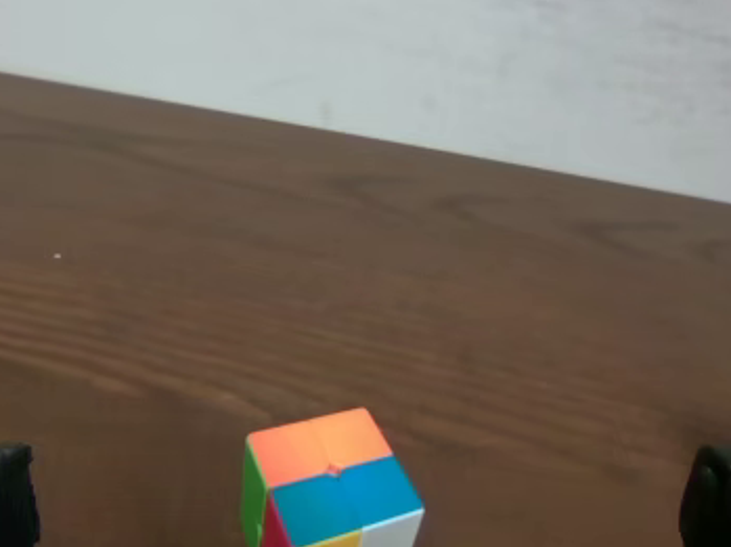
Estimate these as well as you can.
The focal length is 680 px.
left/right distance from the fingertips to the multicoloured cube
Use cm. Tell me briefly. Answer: That's 0.5cm to the left.
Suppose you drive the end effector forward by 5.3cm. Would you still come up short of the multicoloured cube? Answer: yes
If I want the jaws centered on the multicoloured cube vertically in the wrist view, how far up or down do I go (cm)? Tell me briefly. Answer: Around 10.7cm down, I think.
